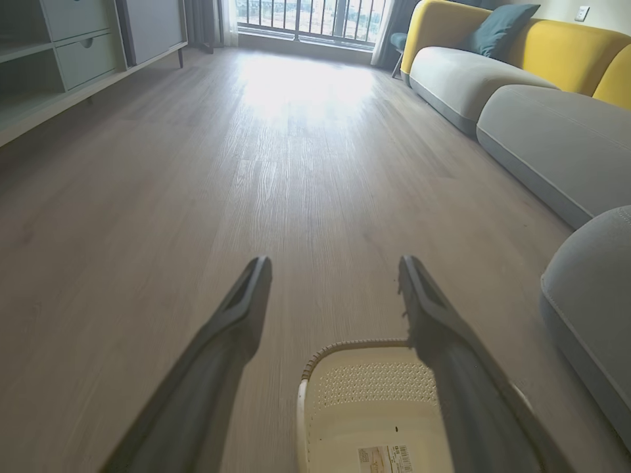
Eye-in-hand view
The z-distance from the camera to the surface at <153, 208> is 96.1 cm.
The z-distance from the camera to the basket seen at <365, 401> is 53.5 cm.
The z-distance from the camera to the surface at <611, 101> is 137.3 cm.
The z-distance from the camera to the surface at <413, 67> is 242.5 cm.
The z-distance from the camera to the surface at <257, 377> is 58.8 cm.
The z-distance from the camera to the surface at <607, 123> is 98.7 cm.
